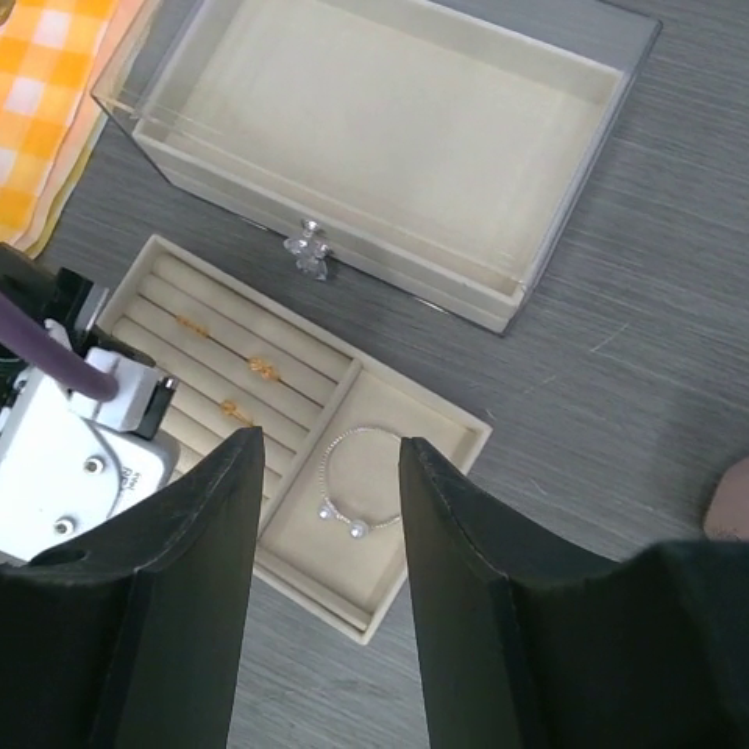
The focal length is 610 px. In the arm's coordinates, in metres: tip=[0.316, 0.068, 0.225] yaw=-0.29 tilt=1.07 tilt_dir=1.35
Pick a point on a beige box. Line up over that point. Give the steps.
Beige box: at (252, 362)
Going straight down, the gripper lands at: (378, 474)
Error right in the image ≈ -0.072 m
Error up in the image ≈ 0.063 m
Image right, in the arm's axes = (cos(yaw), sin(yaw)) = (cos(-0.29), sin(-0.29)) = (0.958, -0.286)
Image up, in the arm's axes = (-sin(yaw), cos(yaw)) = (0.286, 0.958)
Move = error right × image right + error up × image up = -0.072 × (0.958, -0.286) + 0.063 × (0.286, 0.958) = (-0.051, 0.081) m
Target = tip + move = (0.316, 0.068) + (-0.051, 0.081) = (0.265, 0.149) m
Length of the move = √((-0.051)² + 0.081²) = 0.096 m
Lined up already (within 0.02 m)? 0.096 ≥ 0.02, so no
